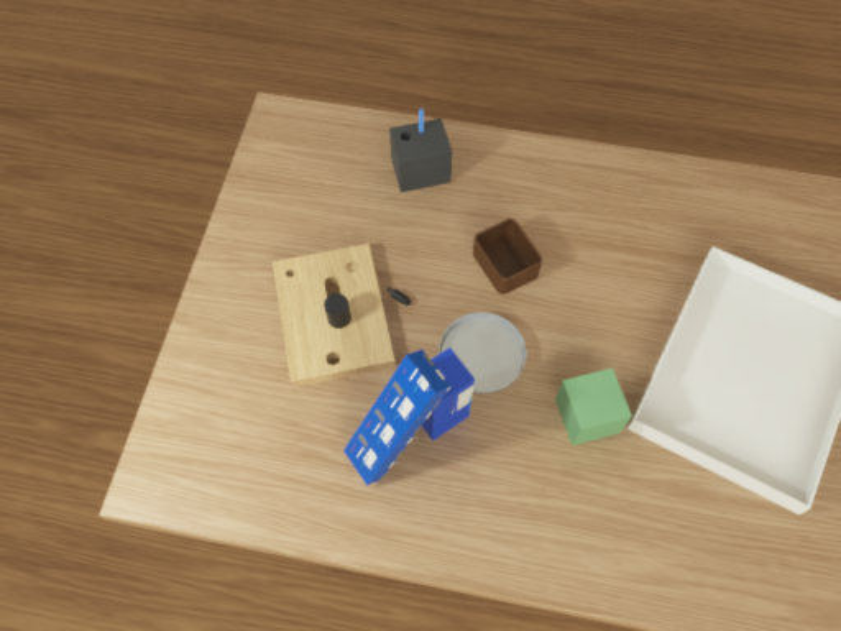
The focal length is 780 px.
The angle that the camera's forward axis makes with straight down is 27 deg.
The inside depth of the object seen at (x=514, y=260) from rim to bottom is 1.4 inches.
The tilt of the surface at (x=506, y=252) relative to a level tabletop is 0 deg.
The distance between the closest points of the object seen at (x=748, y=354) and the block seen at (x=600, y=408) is 0.4 inches.
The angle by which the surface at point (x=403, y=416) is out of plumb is 31 deg.
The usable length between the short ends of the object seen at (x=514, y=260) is 2.9 inches.
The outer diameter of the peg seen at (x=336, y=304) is 1.2 inches.
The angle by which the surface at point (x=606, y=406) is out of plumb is 90 deg.
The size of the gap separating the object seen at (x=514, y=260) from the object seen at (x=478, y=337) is 1.6 inches.
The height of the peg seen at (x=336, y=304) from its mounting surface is 1.5 inches.
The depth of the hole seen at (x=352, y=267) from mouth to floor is 0.3 inches.
